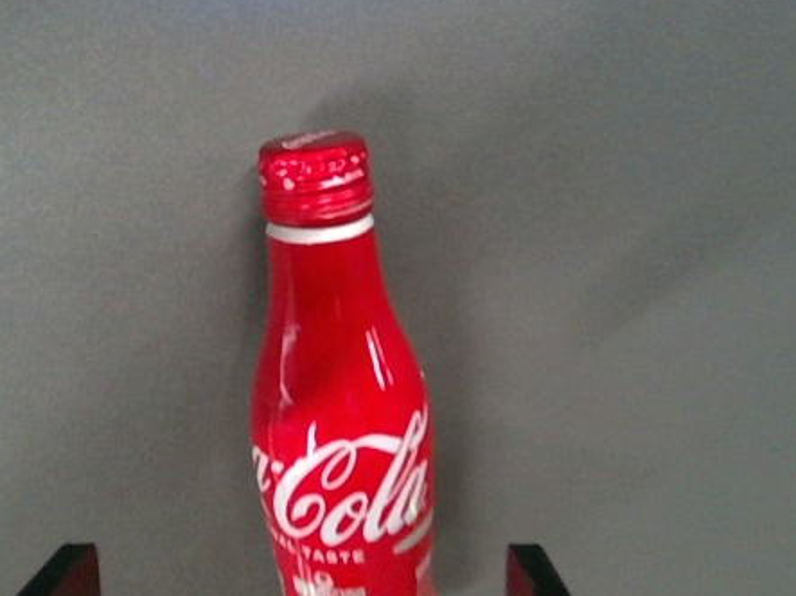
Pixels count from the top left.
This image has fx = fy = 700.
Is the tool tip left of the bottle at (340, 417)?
yes

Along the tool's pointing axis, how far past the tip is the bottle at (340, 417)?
Something like 13mm.

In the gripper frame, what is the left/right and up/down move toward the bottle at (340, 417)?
It's 10mm to the right and 29mm up in the gripper's frame.

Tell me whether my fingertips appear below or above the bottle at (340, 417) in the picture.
The fingertips appear below the bottle at (340, 417) in the picture.

